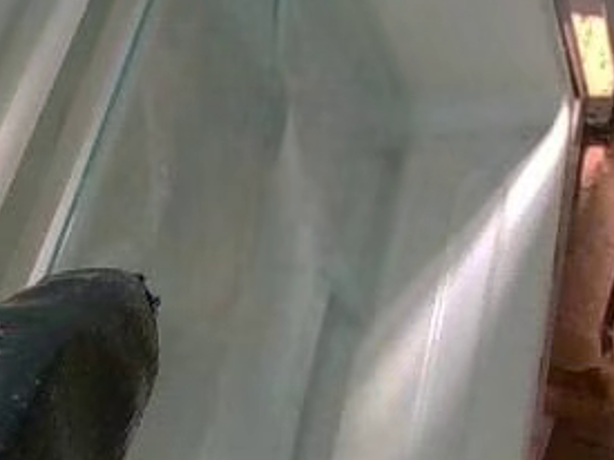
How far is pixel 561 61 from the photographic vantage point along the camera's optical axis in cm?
44.7

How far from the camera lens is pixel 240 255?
1.212 ft

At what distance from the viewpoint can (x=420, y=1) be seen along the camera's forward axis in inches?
16.78

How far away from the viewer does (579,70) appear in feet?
1.489

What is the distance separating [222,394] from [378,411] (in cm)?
9.0

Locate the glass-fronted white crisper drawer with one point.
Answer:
(219, 179)

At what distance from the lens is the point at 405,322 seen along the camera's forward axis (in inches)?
17.03

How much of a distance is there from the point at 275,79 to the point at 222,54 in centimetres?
4.4

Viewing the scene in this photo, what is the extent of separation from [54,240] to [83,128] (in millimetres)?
34

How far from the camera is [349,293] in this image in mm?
441

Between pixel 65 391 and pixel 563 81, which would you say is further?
pixel 563 81

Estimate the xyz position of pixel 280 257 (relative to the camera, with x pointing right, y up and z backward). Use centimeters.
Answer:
(-1.1, -1.2, -39.8)

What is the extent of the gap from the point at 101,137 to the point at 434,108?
0.246 m

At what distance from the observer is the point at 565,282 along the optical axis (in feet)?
1.542

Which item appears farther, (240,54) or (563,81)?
(563,81)

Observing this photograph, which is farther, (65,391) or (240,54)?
(240,54)

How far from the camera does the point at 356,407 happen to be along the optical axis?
42.3 cm

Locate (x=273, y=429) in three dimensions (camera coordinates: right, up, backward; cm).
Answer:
(-1.5, -8.9, -39.9)
